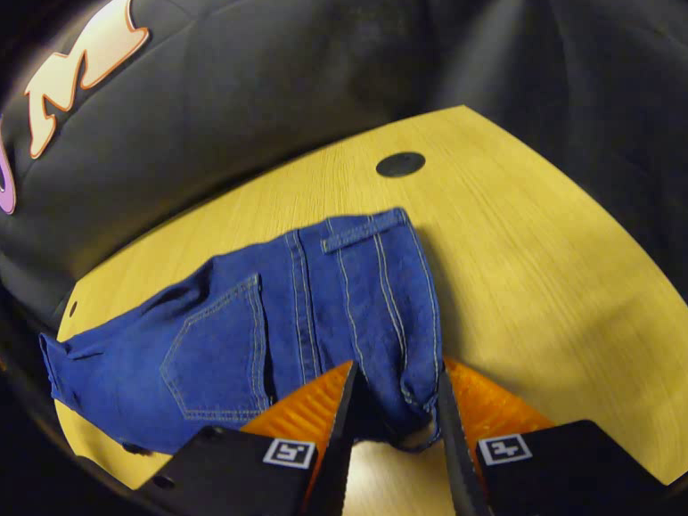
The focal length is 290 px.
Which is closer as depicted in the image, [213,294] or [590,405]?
[590,405]

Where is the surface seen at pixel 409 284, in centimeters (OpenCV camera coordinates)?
(3.7, 1.7, 15.9)

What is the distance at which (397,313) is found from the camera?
153 millimetres

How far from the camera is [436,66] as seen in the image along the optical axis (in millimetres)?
322

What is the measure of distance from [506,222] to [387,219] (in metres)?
0.10

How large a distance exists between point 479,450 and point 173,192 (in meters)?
0.53

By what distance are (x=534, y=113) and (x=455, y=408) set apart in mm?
543

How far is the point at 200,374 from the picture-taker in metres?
0.17

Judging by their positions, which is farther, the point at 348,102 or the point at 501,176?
the point at 348,102

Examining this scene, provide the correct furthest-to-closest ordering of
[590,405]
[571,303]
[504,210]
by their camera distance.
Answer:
[504,210] → [571,303] → [590,405]

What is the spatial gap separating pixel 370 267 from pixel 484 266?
8.2 cm

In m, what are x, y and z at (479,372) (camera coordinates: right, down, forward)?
(0.073, 0.075, 0.137)

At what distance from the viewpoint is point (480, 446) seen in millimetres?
58

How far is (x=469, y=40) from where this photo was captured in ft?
0.93

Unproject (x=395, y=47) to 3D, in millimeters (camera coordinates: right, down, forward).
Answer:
(53, -328, 293)

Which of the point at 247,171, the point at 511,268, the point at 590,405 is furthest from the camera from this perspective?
the point at 247,171

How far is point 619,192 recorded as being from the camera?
344 millimetres

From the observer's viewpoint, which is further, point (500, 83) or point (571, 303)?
point (500, 83)

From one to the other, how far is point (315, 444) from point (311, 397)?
3.9 centimetres

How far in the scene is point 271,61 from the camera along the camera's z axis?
28.9 centimetres

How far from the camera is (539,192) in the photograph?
0.21 m

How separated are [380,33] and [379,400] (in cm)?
44.6

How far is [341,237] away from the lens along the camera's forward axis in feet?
0.65
